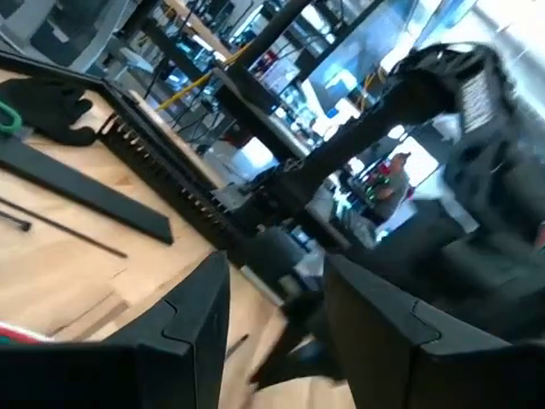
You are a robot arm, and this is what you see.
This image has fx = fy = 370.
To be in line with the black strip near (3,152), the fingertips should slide 254 mm left.
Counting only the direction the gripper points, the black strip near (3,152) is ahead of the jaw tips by 261 mm.
